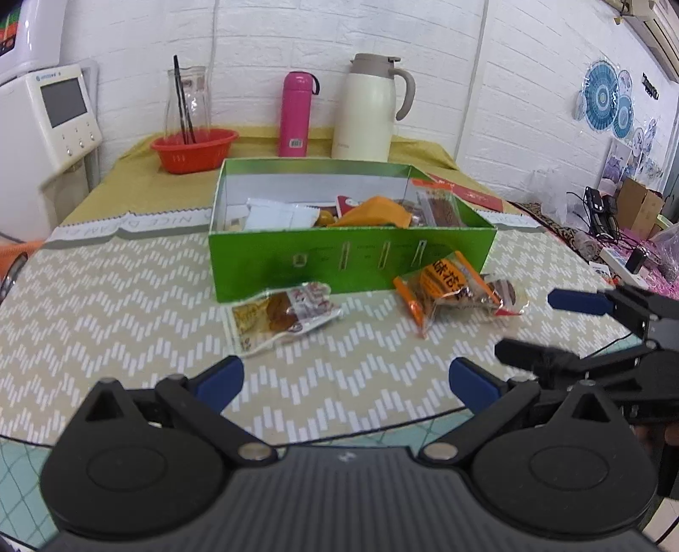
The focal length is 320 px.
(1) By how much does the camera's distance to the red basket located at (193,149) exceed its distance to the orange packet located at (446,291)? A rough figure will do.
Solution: around 226 mm
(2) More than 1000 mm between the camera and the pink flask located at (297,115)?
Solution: no
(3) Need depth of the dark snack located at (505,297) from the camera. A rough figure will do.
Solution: around 278 mm
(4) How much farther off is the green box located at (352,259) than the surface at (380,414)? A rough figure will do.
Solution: around 74 mm
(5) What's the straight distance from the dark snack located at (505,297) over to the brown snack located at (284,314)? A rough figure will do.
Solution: around 204 mm
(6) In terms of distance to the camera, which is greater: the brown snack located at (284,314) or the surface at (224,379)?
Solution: the brown snack located at (284,314)
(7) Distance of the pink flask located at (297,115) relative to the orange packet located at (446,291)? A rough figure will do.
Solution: around 531 mm
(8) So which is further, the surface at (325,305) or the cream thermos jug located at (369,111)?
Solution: the cream thermos jug located at (369,111)
